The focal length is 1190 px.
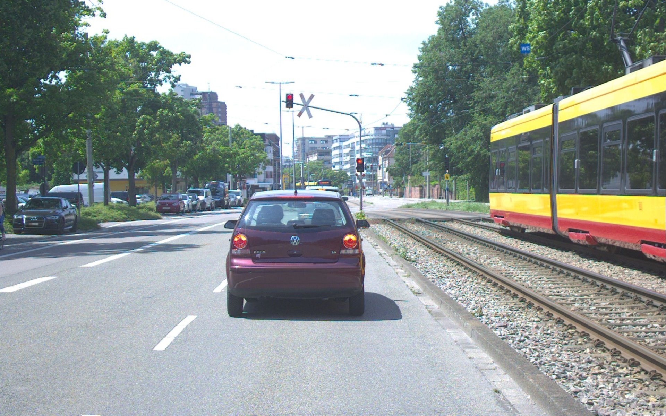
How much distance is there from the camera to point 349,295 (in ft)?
43.2

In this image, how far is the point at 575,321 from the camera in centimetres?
1311

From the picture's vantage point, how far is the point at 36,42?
41.5 metres

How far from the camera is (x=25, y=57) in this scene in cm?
4272

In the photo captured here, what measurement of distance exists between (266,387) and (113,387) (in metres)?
1.16

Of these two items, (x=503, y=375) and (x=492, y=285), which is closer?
(x=503, y=375)

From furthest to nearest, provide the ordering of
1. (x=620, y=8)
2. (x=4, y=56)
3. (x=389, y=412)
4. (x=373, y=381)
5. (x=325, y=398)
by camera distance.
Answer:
(x=620, y=8) → (x=4, y=56) → (x=373, y=381) → (x=325, y=398) → (x=389, y=412)

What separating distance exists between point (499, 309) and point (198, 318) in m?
3.69

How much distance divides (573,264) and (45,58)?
25526 mm

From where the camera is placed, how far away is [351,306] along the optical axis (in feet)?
44.4

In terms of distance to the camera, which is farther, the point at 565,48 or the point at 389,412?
the point at 565,48

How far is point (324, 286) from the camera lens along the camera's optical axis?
13029 millimetres

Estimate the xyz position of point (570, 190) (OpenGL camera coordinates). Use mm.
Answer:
(5393, 297, -26764)

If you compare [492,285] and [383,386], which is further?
[492,285]

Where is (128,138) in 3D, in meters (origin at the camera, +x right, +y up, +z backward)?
(-11.99, 3.84, -70.39)

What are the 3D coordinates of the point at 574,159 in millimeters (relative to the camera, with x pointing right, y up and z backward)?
(5453, 991, -26588)

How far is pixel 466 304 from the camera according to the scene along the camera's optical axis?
14.6m

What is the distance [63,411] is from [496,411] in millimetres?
2967

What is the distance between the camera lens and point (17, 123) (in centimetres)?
5080

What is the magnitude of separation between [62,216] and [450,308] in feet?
108

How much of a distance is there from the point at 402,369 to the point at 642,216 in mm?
11172

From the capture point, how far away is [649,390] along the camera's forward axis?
351 inches

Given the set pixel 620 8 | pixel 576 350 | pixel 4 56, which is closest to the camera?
pixel 576 350
